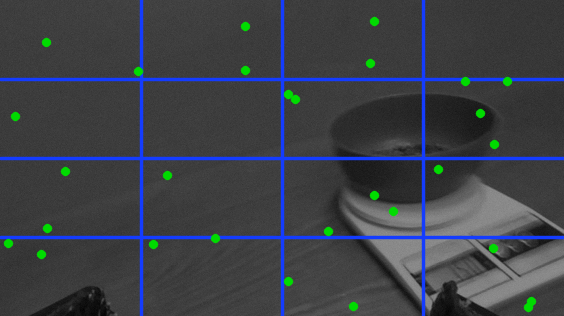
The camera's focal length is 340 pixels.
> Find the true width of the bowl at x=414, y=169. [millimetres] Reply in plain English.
Around 137 mm, I'd say.
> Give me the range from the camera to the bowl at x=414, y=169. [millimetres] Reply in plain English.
The depth is 298 mm.
